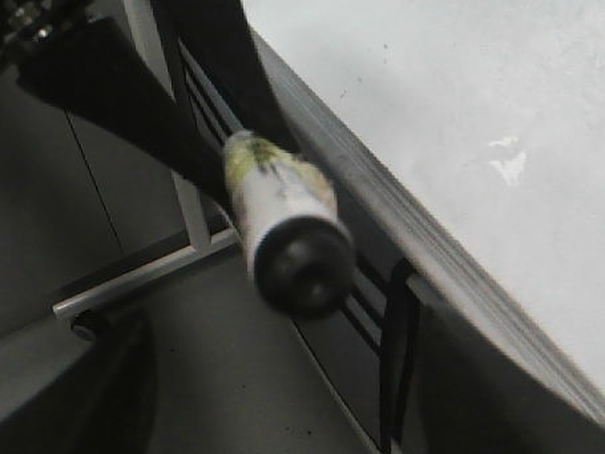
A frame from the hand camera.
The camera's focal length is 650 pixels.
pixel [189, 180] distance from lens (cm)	19.3
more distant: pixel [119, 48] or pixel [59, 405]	pixel [119, 48]
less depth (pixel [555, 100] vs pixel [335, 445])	pixel [555, 100]
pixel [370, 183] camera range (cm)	29.8
